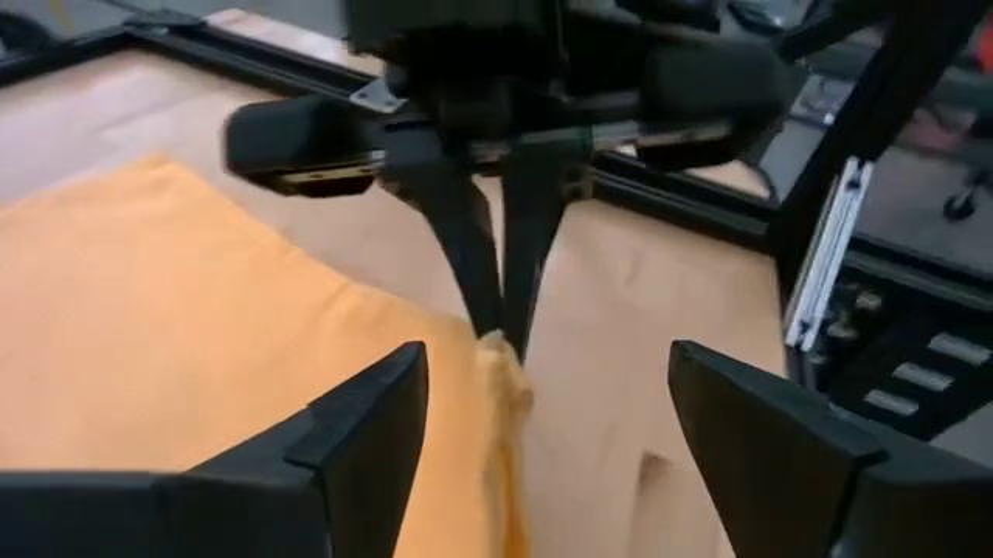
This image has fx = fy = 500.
How far laterally do the gripper fingers have to travel to be aligned with the cloth located at (180, 326)? (Unit: cm)
left: 21.2
